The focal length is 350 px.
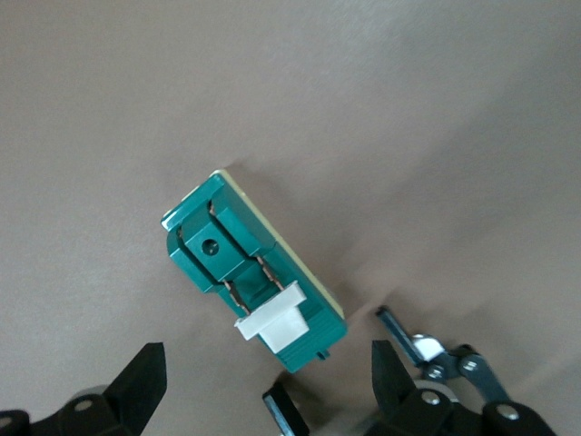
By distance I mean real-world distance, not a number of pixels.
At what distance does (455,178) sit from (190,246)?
0.523 feet

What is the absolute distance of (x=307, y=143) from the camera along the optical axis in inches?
8.31

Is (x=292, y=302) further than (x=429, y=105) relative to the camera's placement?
No

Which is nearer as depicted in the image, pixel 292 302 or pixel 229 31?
pixel 292 302

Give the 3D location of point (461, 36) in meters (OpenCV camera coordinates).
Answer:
(0.096, -0.104, 0.198)

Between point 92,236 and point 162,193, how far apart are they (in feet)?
0.180

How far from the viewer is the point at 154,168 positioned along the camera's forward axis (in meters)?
0.215

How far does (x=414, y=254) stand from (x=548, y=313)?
0.324 feet

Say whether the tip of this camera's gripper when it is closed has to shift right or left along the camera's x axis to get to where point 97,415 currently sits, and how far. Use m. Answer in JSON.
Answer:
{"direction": "left", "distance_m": 0.044}

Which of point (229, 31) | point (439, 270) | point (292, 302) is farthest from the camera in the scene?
point (439, 270)

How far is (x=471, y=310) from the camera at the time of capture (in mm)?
228

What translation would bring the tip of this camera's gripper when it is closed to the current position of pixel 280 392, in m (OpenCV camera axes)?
(0.003, 0.056, 0.070)

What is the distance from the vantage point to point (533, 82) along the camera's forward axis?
0.202m

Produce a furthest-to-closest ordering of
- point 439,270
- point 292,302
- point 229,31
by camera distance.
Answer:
point 439,270
point 229,31
point 292,302

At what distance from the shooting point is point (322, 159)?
212mm

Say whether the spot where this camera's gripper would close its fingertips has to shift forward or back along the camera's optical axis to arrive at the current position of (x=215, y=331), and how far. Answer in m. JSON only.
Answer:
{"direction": "forward", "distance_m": 0.069}

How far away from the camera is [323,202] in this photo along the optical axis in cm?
21.7

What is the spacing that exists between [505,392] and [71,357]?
0.287 meters

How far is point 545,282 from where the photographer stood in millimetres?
224

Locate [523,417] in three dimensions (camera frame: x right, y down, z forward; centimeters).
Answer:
(6.1, 5.2, 9.2)

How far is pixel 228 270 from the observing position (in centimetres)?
17.7

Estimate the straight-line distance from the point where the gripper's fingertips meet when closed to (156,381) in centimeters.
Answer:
5.0

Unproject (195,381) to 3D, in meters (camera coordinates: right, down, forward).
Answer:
(-0.067, 0.111, 0.240)

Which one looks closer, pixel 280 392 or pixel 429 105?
pixel 429 105

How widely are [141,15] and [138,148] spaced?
2.96 inches

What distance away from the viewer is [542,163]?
0.210 metres

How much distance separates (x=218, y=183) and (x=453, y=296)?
0.540 feet
